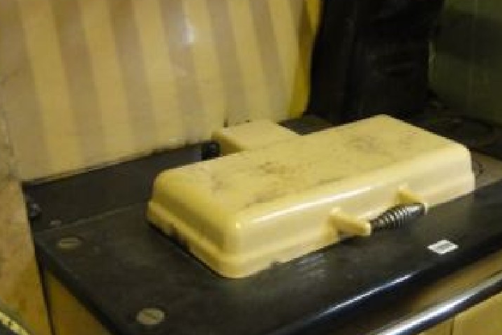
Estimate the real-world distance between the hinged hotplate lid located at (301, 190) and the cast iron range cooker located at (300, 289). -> 0.5 feet
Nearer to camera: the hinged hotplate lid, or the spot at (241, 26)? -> the hinged hotplate lid
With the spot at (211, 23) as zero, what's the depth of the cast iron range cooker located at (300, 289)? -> -1.7 feet
